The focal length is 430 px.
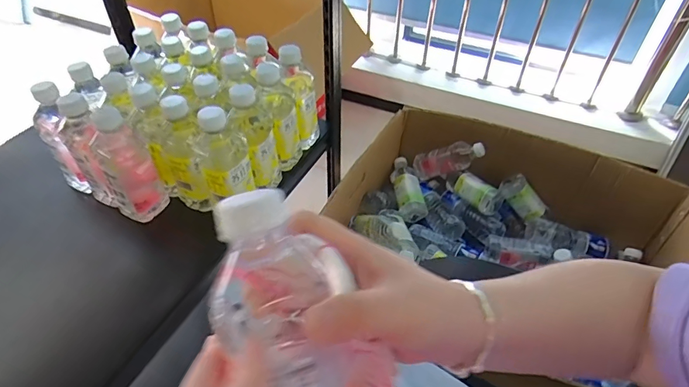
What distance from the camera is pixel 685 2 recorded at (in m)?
1.242

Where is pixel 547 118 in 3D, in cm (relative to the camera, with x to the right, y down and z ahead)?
(71.4, -26.3, 150.8)

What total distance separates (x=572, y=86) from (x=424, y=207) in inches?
34.71

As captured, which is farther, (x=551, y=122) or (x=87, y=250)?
(x=551, y=122)

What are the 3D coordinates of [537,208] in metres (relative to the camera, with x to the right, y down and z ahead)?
(0.437, 0.034, 0.971)

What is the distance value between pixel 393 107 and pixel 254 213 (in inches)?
62.95

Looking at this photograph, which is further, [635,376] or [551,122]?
[551,122]

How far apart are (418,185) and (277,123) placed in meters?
0.493

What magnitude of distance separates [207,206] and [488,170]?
2.183ft

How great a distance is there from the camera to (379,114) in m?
1.779

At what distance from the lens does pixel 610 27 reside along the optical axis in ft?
4.638

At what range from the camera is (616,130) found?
144.2 centimetres

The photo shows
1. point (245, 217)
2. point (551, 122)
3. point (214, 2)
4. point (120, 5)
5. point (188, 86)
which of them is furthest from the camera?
point (214, 2)

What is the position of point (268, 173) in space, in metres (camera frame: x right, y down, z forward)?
(-0.111, -0.029, 0.623)

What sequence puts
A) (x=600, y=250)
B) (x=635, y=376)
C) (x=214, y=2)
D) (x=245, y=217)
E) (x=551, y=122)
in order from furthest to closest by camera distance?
(x=214, y=2) → (x=551, y=122) → (x=600, y=250) → (x=635, y=376) → (x=245, y=217)

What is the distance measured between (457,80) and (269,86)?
1.168 meters

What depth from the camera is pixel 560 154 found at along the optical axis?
2.954ft

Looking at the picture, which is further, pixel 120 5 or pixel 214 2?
pixel 214 2

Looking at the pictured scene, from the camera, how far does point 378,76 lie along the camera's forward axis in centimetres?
166.9

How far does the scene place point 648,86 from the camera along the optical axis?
4.715 feet

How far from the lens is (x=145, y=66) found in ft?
2.050

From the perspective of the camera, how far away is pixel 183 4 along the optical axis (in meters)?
1.897

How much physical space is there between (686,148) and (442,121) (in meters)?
0.897
